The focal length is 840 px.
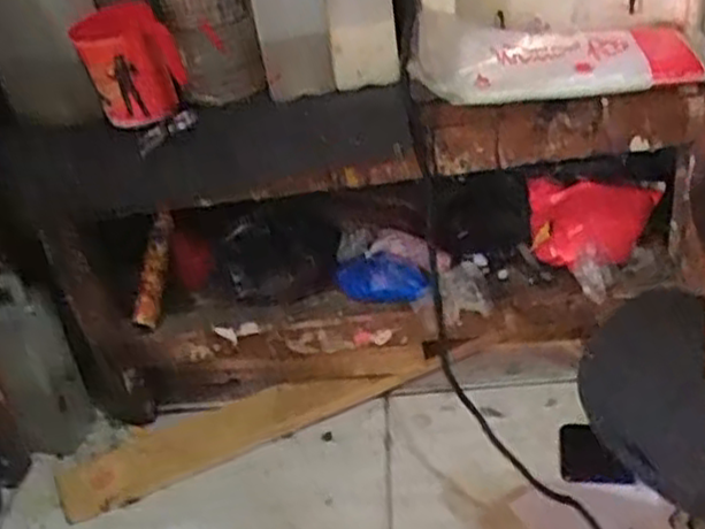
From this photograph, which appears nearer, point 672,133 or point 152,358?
point 672,133

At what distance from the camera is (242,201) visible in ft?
2.519

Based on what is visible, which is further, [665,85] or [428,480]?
[428,480]

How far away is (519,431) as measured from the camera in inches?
33.04

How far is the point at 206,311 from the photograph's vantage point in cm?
85.7

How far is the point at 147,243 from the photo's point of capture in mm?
788

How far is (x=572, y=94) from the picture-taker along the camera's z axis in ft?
2.223

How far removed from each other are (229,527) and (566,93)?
49.7cm

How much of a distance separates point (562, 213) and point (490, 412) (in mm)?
215

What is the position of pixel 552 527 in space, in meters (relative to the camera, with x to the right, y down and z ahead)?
(0.183, 0.240, 0.761)

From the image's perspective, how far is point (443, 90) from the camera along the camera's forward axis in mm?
678

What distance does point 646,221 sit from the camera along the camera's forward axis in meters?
0.804

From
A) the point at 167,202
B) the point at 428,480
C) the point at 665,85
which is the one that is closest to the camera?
the point at 665,85

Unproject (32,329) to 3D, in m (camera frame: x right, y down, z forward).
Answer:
(-0.325, 0.066, 0.868)

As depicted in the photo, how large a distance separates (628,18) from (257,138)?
1.112 feet

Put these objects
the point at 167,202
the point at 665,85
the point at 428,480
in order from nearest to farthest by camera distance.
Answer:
the point at 665,85 < the point at 167,202 < the point at 428,480

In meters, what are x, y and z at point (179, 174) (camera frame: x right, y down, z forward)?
(-0.149, -0.078, 0.738)

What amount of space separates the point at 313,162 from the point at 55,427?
434mm

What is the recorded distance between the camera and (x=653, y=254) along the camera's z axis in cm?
79.8

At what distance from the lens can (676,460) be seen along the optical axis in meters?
0.519

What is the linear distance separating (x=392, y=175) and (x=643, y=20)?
25.7cm

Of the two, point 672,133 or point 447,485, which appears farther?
point 447,485

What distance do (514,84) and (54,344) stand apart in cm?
53.9
